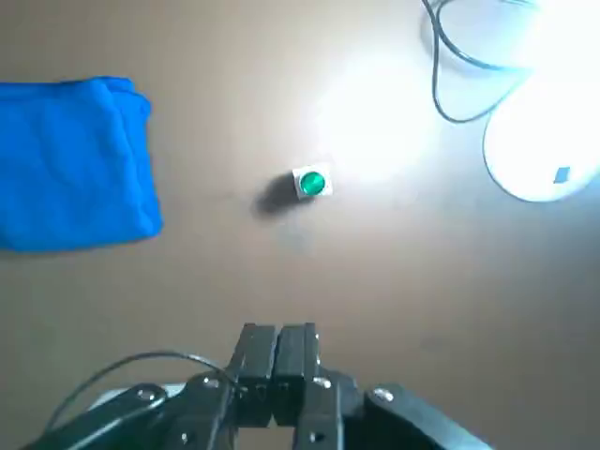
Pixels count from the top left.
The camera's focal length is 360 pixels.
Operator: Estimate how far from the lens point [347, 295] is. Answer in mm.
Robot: 450 mm
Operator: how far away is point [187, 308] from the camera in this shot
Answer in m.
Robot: 0.451 m
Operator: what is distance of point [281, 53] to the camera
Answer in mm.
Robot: 395 mm
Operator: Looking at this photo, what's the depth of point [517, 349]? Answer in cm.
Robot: 46.5 cm
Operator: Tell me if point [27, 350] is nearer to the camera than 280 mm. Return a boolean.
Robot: False
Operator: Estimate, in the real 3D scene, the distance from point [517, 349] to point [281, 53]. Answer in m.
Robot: 0.464 m
